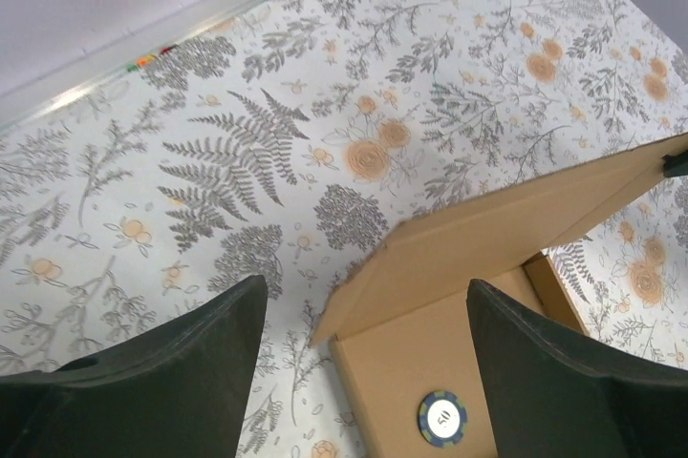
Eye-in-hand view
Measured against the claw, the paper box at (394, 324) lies right.
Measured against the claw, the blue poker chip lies right.
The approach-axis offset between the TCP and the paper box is 7.3cm.
